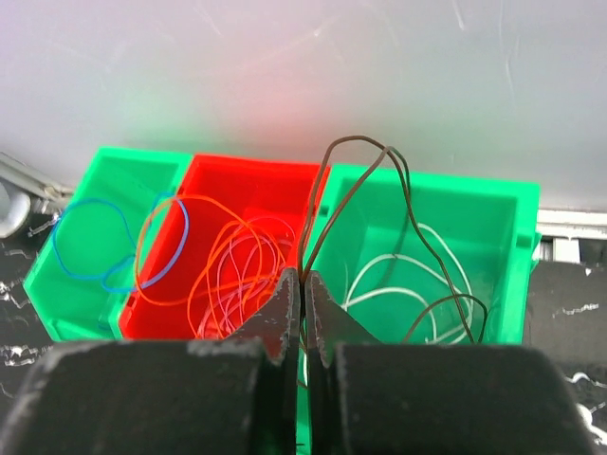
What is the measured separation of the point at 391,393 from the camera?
3.2cm

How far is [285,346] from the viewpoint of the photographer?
0.078m

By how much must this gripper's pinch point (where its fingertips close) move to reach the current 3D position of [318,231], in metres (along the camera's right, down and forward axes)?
(0.008, -0.019, 0.079)

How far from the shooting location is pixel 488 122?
0.777 ft

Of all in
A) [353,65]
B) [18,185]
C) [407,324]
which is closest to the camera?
[353,65]

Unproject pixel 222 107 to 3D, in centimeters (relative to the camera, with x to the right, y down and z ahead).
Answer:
(-6.6, -9.6, 28.7)

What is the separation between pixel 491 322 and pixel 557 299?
0.059m

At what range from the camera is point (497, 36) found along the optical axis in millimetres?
182

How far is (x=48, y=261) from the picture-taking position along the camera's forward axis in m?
0.315

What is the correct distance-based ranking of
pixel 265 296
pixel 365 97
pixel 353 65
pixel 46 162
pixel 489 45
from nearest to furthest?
pixel 489 45
pixel 353 65
pixel 365 97
pixel 265 296
pixel 46 162

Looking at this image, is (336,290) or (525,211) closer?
(525,211)

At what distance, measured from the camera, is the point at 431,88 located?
0.730 feet

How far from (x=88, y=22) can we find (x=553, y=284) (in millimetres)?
349

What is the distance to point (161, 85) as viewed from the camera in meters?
0.280

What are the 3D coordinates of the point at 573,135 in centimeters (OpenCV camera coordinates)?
(16.6, -6.0, 22.9)

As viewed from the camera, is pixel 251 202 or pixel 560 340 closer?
pixel 560 340

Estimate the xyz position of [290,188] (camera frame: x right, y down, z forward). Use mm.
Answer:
(-12, -32, 279)

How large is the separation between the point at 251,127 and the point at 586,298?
0.267m

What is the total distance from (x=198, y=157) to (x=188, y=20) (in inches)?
4.03

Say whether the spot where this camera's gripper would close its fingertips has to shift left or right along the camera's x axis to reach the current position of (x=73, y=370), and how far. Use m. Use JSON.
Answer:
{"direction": "left", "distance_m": 0.019}

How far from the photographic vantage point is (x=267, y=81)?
25.0cm

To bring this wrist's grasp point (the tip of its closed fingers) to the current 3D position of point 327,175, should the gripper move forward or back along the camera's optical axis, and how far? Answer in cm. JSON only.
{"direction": "forward", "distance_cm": 9.6}

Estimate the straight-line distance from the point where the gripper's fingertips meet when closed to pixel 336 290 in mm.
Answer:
120

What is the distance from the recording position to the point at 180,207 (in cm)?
27.8

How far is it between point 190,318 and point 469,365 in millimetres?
295

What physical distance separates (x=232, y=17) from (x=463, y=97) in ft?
0.468
